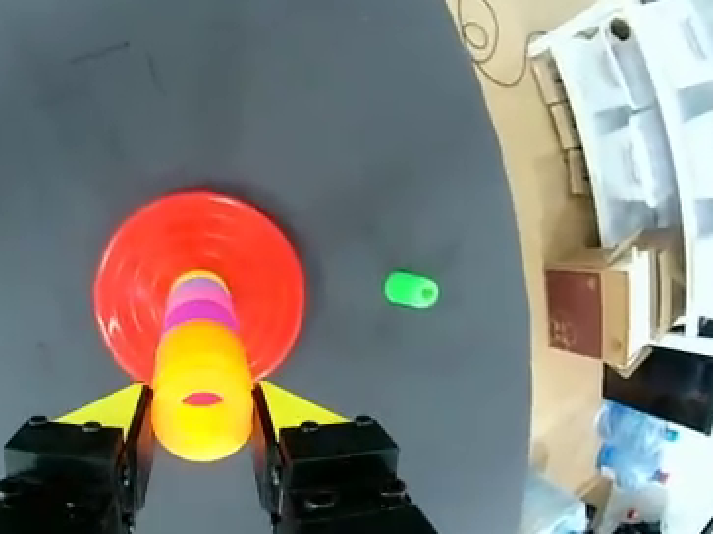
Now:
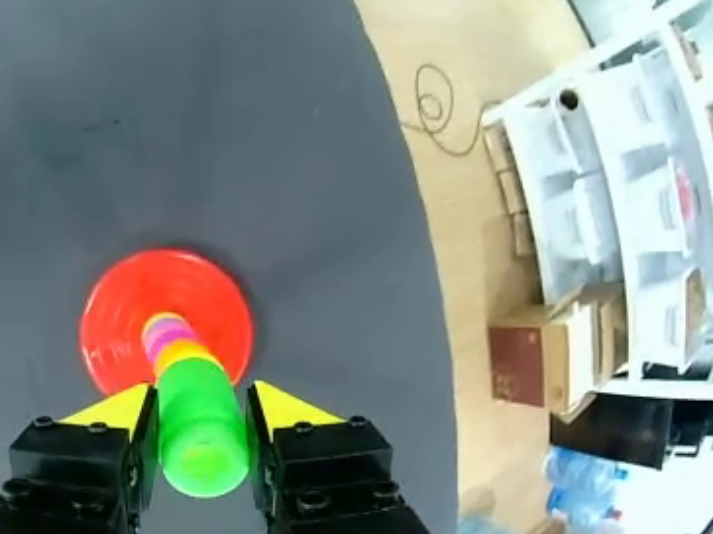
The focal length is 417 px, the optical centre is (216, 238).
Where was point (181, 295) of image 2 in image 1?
[215, 245]
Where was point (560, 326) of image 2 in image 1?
[620, 273]
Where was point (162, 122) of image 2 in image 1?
[179, 42]
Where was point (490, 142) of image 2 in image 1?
[538, 73]
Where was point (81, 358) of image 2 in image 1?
[97, 328]
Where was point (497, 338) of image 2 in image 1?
[555, 282]
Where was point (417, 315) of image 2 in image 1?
[493, 260]
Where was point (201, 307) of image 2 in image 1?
[239, 258]
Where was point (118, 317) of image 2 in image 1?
[140, 276]
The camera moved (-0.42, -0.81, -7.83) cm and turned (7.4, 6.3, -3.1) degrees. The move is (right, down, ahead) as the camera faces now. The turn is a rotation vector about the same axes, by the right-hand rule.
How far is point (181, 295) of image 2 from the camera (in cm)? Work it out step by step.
In image 1: (215, 245)
Lens distortion: small
Without the rotation = (215, 245) rotated by (-7.4, -6.3, 3.1) degrees = (167, 298)
Parallax in x = 167 - 181 = -14 px
Pixels from centre = 167 - 216 = -49 px
Depth = (focal length * move right - pixels from centre * move ahead) / parallax = (417 * (-0.42) - (-49) * (-7.83)) / (-14) = (-175.14 - 383.67) / (-14) = -558.81 / (-14) = 39.9 cm
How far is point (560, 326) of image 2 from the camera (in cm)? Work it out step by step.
In image 1: (620, 273)
Lens distortion: too large to triangulate
Depth by eye ~ 93.6 cm
